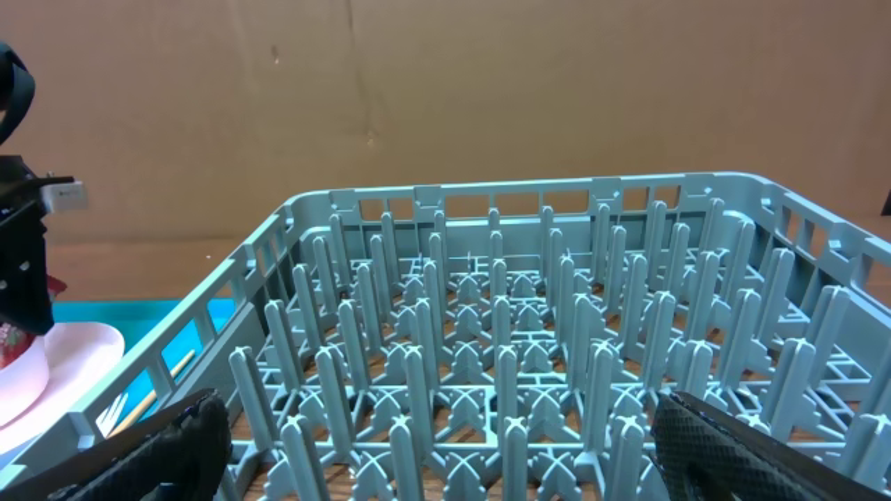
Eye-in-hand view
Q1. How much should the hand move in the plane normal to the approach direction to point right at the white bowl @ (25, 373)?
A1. Left by 32.1 centimeters / down by 16.0 centimeters

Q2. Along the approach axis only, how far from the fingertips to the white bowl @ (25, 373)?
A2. 20.0 centimeters

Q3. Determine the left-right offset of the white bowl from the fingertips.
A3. Left by 32.1 centimeters

